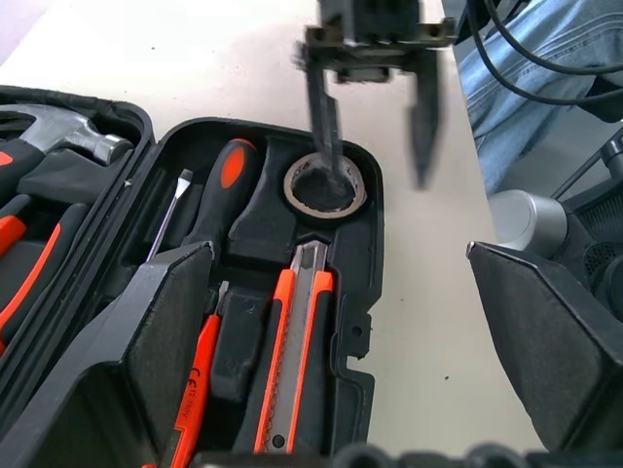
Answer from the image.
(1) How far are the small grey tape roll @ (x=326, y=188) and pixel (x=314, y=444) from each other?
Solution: About 13.8 centimetres.
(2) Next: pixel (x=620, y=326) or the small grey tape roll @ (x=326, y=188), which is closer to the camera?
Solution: Pixel (x=620, y=326).
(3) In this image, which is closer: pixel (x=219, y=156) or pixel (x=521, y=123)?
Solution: Pixel (x=219, y=156).
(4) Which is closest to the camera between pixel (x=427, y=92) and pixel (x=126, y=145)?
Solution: Pixel (x=427, y=92).
